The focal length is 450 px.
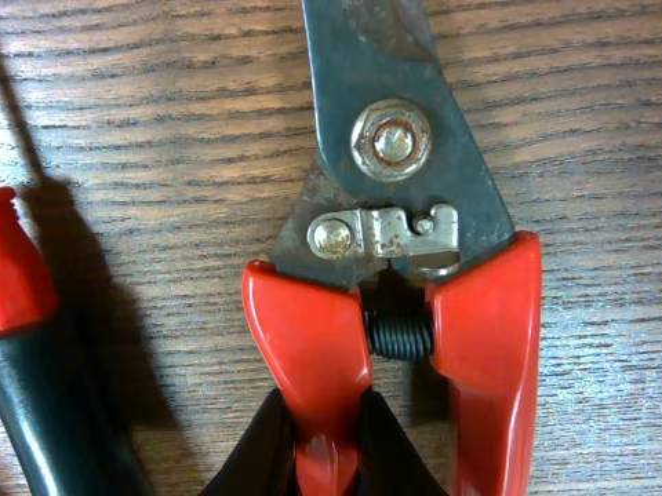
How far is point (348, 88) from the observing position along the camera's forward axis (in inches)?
2.71

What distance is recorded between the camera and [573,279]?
89mm

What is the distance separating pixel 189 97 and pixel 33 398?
5.9 cm

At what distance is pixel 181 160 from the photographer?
0.082m

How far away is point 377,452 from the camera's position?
0.217 feet

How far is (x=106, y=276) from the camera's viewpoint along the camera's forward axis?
88 millimetres

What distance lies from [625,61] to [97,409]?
0.378 ft

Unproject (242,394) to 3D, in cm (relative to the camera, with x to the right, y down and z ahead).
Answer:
(-1.9, 3.2, 9.6)

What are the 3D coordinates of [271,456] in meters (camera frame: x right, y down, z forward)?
(-0.009, 0.030, 0.065)

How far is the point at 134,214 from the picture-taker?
84mm

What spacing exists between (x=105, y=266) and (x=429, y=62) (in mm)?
70

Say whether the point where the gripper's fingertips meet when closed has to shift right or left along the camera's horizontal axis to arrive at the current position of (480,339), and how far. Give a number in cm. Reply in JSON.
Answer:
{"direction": "right", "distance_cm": 2.7}

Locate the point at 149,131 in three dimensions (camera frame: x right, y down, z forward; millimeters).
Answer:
(-33, -21, 80)

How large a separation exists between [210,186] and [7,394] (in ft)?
0.164

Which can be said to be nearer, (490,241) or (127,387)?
(490,241)

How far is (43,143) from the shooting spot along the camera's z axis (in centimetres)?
8.0

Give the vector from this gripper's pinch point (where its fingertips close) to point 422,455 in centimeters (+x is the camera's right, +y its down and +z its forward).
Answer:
(2.2, 1.2, 0.6)

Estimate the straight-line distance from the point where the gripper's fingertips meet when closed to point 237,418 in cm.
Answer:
2.0

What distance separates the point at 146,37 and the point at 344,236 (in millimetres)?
48

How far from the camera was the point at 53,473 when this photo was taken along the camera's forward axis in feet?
0.261

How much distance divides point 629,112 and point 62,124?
0.335 ft

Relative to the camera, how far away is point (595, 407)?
0.098 m
